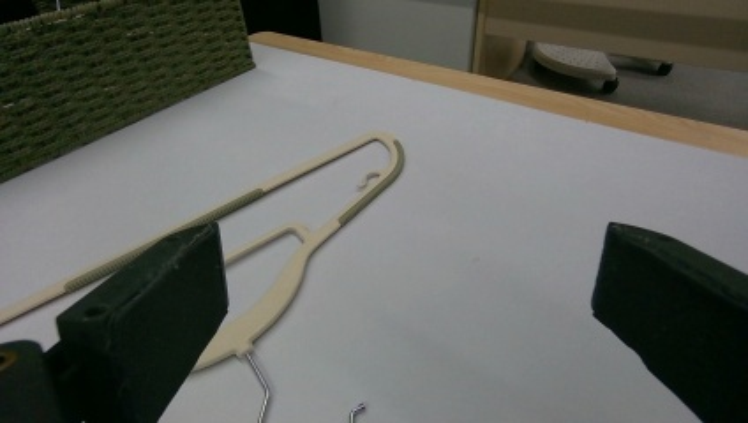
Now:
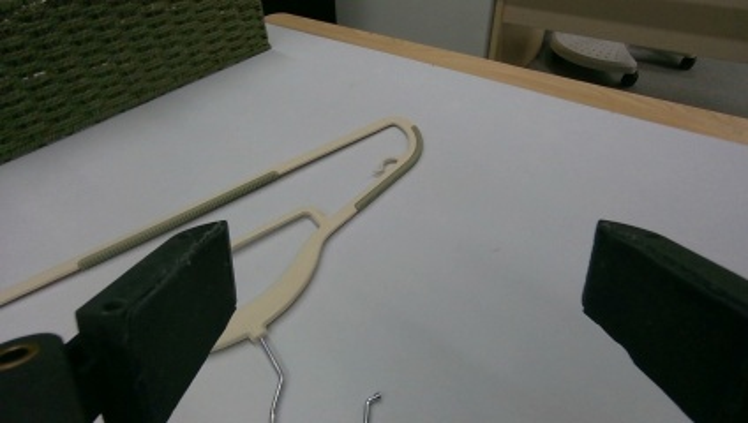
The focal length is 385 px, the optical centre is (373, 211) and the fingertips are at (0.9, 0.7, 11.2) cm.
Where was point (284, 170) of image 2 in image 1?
[269, 187]
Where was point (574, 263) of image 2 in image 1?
[570, 269]
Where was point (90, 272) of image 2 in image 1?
[77, 294]
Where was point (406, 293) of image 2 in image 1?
[391, 304]
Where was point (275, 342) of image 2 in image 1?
[261, 357]
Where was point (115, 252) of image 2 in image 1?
[102, 274]
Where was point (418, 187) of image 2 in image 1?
[401, 200]
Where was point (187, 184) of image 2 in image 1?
[173, 204]
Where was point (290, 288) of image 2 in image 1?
[276, 303]
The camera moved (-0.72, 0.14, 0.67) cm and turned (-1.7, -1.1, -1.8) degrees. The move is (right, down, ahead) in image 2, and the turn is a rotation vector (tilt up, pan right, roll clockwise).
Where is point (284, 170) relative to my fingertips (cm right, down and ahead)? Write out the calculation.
Same point in image 1: (269, 187)
Lens distortion: small
Without the rotation = (269, 187) rotated by (1.7, 1.1, 1.8) degrees = (278, 173)
Shift in x = 278 - 284 = -6 px, too small to triangulate
Depth by eye: about 31.9 cm
Right of the camera = (x - centre x) * depth / focal length = (284 - 373) * 31.9 / 385 = -7.4 cm
Down from the camera = (y - centre y) * depth / focal length = (170 - 211) * 31.9 / 385 = -3.4 cm
Offset = (right, down, depth) - fingertips = (-7.4, -3.4, 31.9) - (0.9, 0.7, 11.2) = (-8.3, -4.1, 20.7) cm
Between the fingers? no
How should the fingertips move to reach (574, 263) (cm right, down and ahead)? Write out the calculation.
Same point in image 1: (570, 269)
Lens distortion: small
Without the rotation = (570, 269) rotated by (1.7, 1.1, 1.8) degrees = (577, 264)
Shift in x = 577 - 574 = 3 px, too small to triangulate
Depth by eye: about 23.7 cm
Right of the camera: about 12.5 cm
Down from the camera: about 3.3 cm
Offset = (right, down, depth) - fingertips = (12.5, 3.3, 23.7) - (0.9, 0.7, 11.2) = (11.6, 2.6, 12.5) cm
Between the fingers? no
